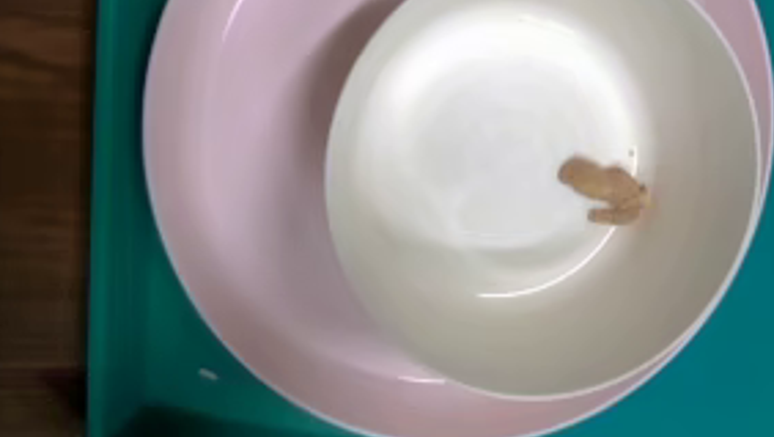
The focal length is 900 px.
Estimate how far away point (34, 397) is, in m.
0.259
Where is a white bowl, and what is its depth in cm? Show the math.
Pixel: (550, 59)
Opposite edges: (339, 251), (748, 91)
Size in the image = sqrt((748 - 339)**2 + (251 - 91)**2) = 439 px
Physical size ~ 12.2 cm
Depth = focal length * physical size / size in the image = 900 * 12.2 / 439 = 25.0 cm
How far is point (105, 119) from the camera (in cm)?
23.9
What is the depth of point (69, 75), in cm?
25.0
